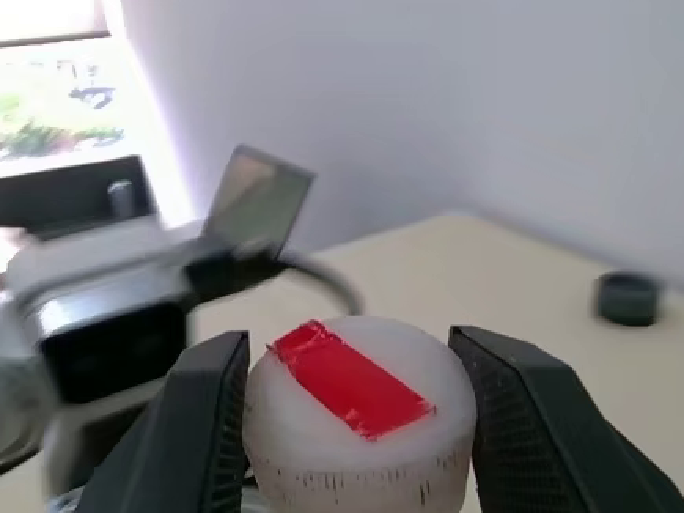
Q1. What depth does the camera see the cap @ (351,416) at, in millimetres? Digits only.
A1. 83

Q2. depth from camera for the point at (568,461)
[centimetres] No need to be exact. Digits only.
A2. 6

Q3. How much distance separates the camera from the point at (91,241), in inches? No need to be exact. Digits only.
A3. 7

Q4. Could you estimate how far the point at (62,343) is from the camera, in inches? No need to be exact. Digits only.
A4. 6

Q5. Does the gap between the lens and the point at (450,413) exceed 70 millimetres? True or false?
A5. true

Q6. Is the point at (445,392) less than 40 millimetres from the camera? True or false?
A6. false

